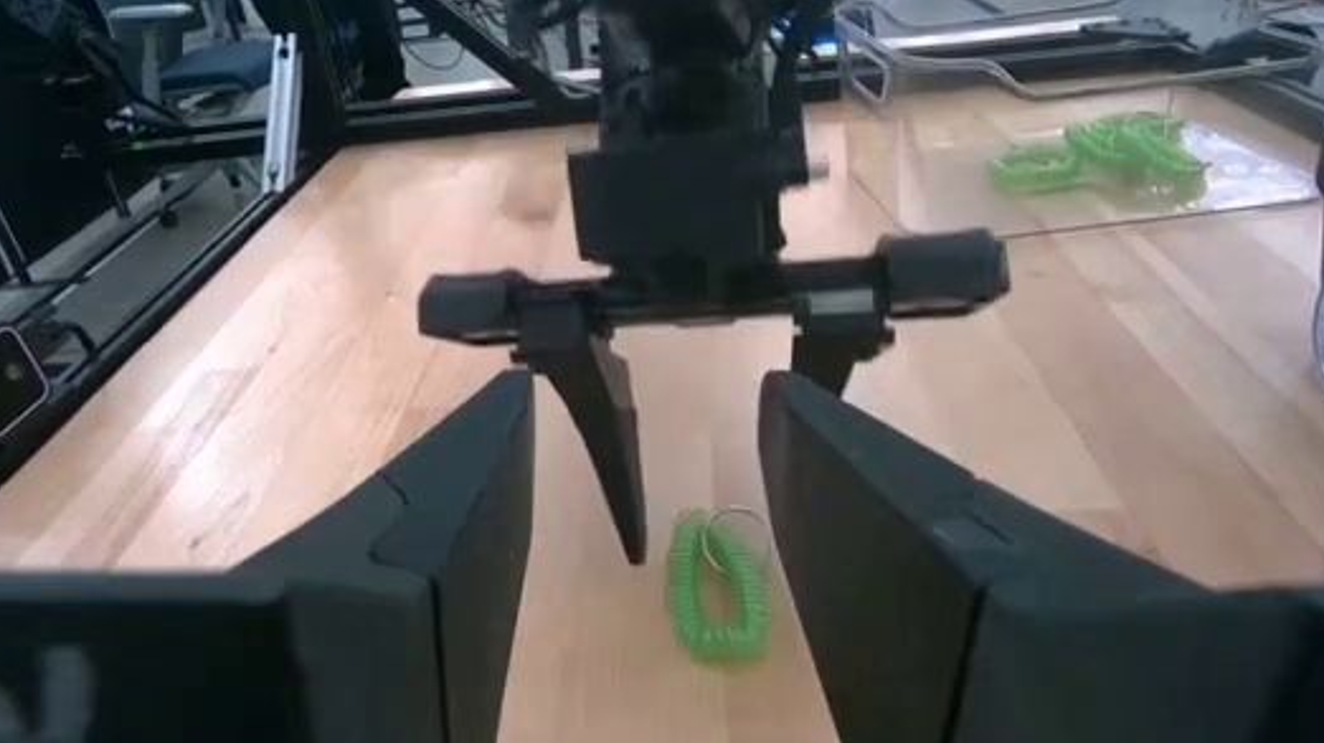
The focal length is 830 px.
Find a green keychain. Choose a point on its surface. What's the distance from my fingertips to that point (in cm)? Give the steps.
Where the fingertips would meet: pixel (649, 434), depth ≈ 10.9 cm
Green keychain: pixel (716, 579), depth ≈ 28.2 cm
Forward = object depth - fingertip depth = 28.2 - 10.9 = 17.3 cm
Right of the fingertips ≈ 4.0 cm
Down from the fingertips ≈ 7.9 cm
Total distance = √(forward² + right² + down²) = √(17.3² + 4.0² + 7.9²) = 19.4 cm
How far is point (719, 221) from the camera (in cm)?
21.8
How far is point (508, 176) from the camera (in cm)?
66.6
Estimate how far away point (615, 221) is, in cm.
22.5
